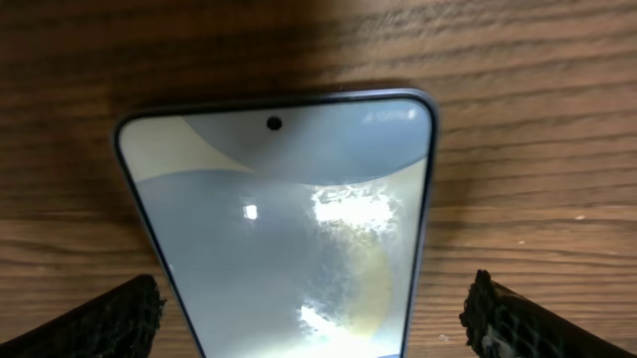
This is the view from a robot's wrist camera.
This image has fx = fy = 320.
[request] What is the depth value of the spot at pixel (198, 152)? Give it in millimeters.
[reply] 75 millimeters
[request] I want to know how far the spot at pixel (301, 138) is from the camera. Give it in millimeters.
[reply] 75 millimeters
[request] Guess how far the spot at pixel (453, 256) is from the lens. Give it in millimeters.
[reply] 110 millimeters
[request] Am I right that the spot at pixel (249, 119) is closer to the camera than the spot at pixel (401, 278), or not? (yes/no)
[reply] Yes
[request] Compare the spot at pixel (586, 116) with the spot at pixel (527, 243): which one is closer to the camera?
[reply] The spot at pixel (586, 116)
